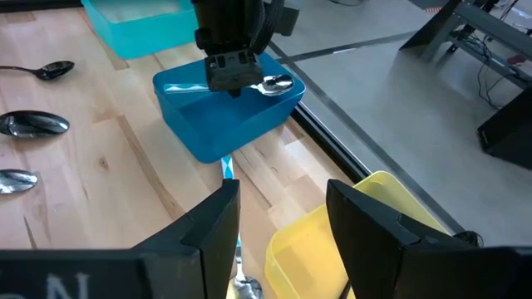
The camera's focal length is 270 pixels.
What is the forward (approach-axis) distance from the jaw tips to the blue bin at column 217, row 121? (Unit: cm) 29.4 cm forward.
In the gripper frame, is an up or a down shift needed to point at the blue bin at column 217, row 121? You'd move down.
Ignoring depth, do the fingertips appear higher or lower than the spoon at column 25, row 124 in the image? In the image, the fingertips appear lower than the spoon at column 25, row 124.
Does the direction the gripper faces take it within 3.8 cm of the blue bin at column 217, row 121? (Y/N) N
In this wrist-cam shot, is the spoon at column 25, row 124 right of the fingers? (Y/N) N
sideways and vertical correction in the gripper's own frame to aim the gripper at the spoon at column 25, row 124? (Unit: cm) Go 29.7 cm left and 3.1 cm down.
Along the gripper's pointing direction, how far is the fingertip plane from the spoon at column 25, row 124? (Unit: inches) 8.4 in in the pointing direction.
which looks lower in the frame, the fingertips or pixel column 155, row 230 In the frame, pixel column 155, row 230 appears lower than the fingertips.
